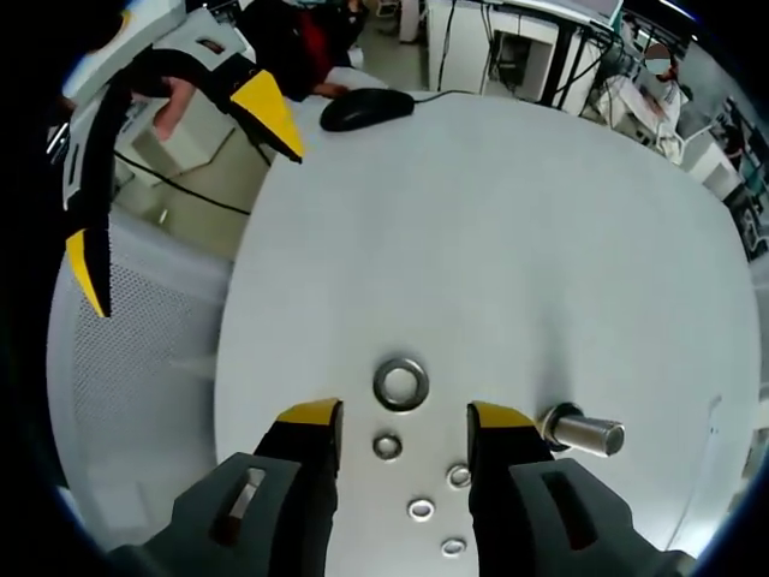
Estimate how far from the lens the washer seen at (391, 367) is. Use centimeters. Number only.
15.9

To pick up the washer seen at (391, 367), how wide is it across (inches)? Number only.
1.4

